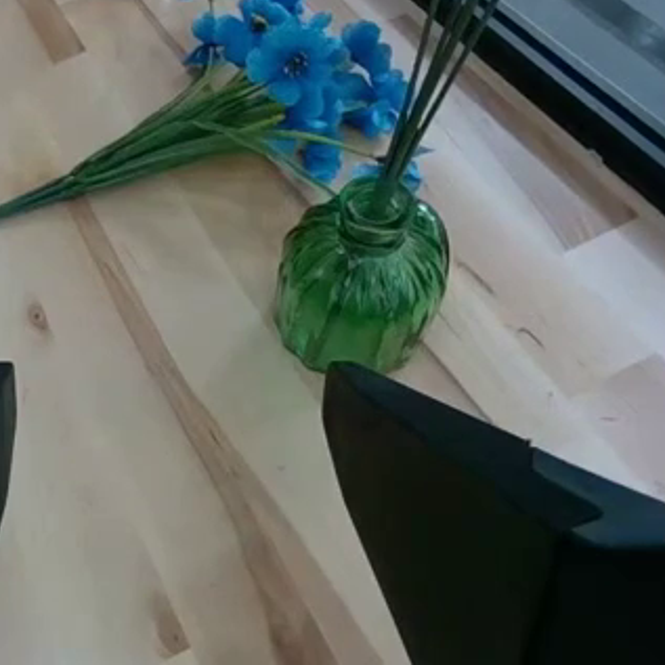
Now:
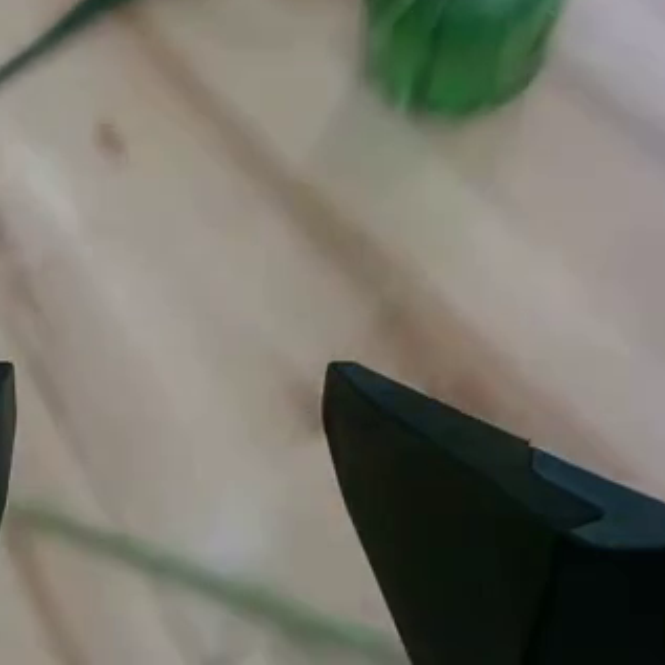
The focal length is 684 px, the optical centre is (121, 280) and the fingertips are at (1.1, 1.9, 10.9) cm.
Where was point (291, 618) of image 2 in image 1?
out of view
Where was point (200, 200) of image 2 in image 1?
[106, 395]
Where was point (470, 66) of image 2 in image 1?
[358, 341]
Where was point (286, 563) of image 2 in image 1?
out of view
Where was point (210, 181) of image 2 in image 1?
[119, 380]
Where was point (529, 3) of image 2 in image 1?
[409, 306]
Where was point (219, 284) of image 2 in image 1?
[106, 481]
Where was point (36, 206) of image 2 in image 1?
out of view
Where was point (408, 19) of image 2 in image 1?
[314, 289]
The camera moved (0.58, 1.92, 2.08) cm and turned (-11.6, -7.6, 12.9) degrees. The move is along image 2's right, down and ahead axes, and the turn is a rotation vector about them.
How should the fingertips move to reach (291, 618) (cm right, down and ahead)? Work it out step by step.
Same point in image 1: out of view, so can't triangulate
Depth by eye ≈ 22.0 cm
Right of the camera = (x − centre x) × depth ÷ focal length = (291 − 121) × 22.0 ÷ 684 = 5.5 cm
Down from the camera = (y − centre y) × depth ÷ focal length = (618 − 280) × 22.0 ÷ 684 = 10.9 cm
From the fingertips = (right, down, depth) − fingertips = (5.5, 10.9, 22.0) − (1.1, 1.9, 10.9) = (4.4, 9.0, 11.1) cm
Between the fingers? no
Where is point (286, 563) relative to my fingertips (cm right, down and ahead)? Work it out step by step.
Same point in image 1: out of view, so can't triangulate
Depth by eye ≈ 22.6 cm
Right of the camera = (x − centre x) × depth ÷ focal length = (286 − 121) × 22.6 ÷ 684 = 5.5 cm
Down from the camera = (y − centre y) × depth ÷ focal length = (563 − 280) × 22.6 ÷ 684 = 9.4 cm
From the fingertips = (right, down, depth) − fingertips = (5.5, 9.4, 22.6) − (1.1, 1.9, 10.9) = (4.4, 7.5, 11.7) cm
Between the fingers? no
